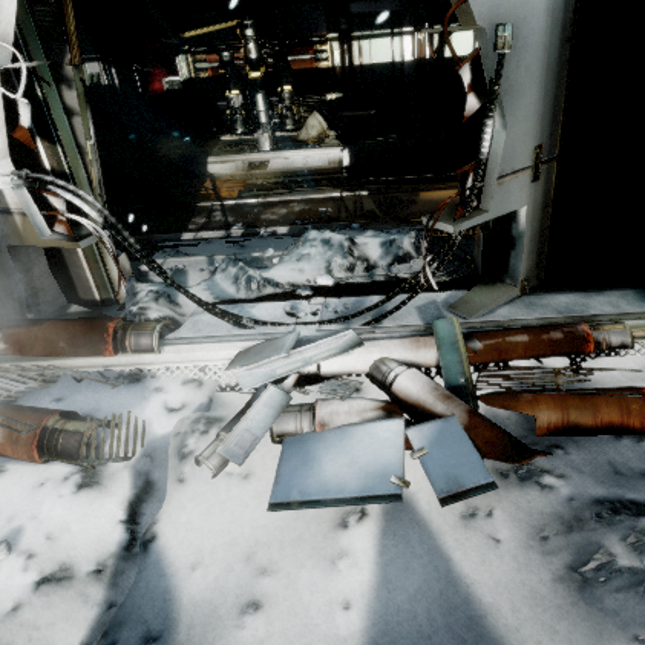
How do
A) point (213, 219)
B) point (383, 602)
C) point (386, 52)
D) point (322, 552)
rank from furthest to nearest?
point (386, 52) → point (213, 219) → point (322, 552) → point (383, 602)

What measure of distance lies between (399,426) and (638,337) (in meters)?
2.09

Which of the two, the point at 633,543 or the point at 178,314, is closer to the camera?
the point at 633,543

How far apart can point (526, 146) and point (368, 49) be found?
8737mm

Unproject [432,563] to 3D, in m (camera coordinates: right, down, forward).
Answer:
(0.59, 1.25, 2.59)

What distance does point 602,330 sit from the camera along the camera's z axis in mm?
3480

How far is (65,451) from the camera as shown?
3.21 m

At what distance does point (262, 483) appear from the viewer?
10.5 feet

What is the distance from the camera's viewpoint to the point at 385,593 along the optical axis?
2508 mm

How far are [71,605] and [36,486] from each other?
795 millimetres

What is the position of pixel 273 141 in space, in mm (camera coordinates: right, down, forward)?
(-1008, -3899, 10454)

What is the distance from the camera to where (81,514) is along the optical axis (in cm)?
302

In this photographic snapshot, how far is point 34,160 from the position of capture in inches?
162

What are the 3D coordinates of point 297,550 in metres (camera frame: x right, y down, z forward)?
(-0.12, 1.25, 2.79)

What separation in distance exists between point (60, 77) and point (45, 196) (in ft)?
3.09

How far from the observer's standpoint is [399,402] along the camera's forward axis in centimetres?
327

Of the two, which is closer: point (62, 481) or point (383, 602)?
point (383, 602)

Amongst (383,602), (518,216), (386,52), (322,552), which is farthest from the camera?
(386,52)

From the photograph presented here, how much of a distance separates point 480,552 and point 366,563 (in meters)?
0.60

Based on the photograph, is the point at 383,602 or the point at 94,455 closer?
the point at 383,602

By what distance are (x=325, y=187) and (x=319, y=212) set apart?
1.33 meters

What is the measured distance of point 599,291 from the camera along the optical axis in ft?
13.0

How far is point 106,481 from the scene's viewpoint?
321cm
